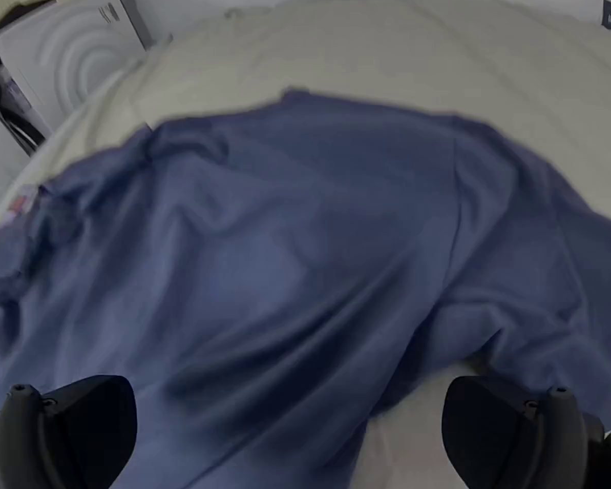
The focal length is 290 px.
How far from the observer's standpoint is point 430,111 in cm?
18.2

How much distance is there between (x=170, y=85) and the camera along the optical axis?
0.343 meters

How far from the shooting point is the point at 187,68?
373 millimetres

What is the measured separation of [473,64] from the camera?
214 millimetres

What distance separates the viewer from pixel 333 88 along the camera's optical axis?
0.738ft

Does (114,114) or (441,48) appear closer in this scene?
(441,48)

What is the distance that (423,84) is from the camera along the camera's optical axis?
0.205 meters

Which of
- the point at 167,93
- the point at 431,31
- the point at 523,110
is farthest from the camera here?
the point at 167,93

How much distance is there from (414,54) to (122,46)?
3.572 ft

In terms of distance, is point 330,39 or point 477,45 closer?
point 477,45

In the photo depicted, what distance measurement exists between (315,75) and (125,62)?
1.011m

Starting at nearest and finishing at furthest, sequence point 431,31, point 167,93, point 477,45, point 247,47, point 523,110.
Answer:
1. point 523,110
2. point 477,45
3. point 431,31
4. point 167,93
5. point 247,47

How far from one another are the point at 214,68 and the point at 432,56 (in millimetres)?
273

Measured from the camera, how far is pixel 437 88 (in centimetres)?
19.8

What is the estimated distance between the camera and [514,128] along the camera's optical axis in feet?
0.516

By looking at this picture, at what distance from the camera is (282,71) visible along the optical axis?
270mm

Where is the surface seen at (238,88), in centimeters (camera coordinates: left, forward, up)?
(6.7, 26.8, 16.2)

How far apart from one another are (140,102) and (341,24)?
12.39 inches

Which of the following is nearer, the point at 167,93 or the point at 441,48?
the point at 441,48

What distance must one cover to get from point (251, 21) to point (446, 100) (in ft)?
1.792

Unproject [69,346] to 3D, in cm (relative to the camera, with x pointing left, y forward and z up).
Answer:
(14.7, 13.7, -6.6)

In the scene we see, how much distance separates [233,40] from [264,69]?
22.2 centimetres

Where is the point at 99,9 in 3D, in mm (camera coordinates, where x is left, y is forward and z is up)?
(710, 622, 833)
